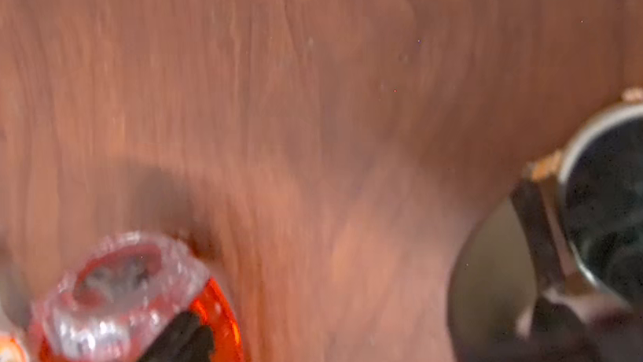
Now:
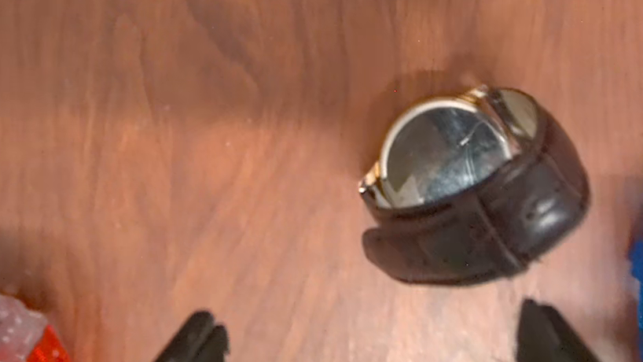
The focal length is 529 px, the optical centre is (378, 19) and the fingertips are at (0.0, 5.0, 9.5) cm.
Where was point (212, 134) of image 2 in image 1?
[362, 74]
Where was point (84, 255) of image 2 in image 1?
[242, 206]
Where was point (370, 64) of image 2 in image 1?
out of view
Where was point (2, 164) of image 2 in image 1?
[166, 103]
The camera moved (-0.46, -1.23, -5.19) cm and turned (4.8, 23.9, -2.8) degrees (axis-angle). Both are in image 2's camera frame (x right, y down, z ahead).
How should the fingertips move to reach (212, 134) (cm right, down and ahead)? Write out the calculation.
Match in image 1: (362, 74)
Lens distortion: small
Without the rotation = (362, 74) rotated by (-4.8, -23.9, 2.8) degrees = (118, 122)
Parallax in x = 118 - 212 = -94 px
Pixels from centre = 118 - 378 = -260 px
Depth = (focal length * move right - pixels from centre * move ahead) / parallax = (529 * (-0.46) - (-260) * (-5.19)) / (-94) = (-243.34 - 1349.4) / (-94) = -1592.74 / (-94) = 16.9 cm
Right of the camera ≈ -5.3 cm
Down from the camera ≈ 3.4 cm
Offset = (right, down, depth) - fingertips = (-5.3, 3.4, 16.9) - (0.0, 5.0, 9.5) = (-5.3, -1.6, 7.4) cm
Would closing now pinch that exact spot? no
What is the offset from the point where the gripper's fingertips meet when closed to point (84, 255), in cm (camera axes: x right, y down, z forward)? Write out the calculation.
Match in image 1: (242, 206)
Lens distortion: small
Without the rotation = (242, 206) rotated by (-4.8, -23.9, 2.8) degrees = (-67, 296)
Parallax in x = -67 - 84 = -151 px
Pixels from centre = -67 - 378 = -445 px
Depth = (focal length * move right - pixels from centre * move ahead) / parallax = (529 * (-0.46) - (-445) * (-5.19)) / (-151) = (-243.34 - 2309.55) / (-151) = -2552.89 / (-151) = 16.9 cm
Right of the camera ≈ -9.4 cm
Down from the camera ≈ 7.0 cm
Offset = (right, down, depth) - fingertips = (-9.4, 7.0, 16.9) - (0.0, 5.0, 9.5) = (-9.4, 2.0, 7.4) cm
Would closing now pinch that exact spot? no
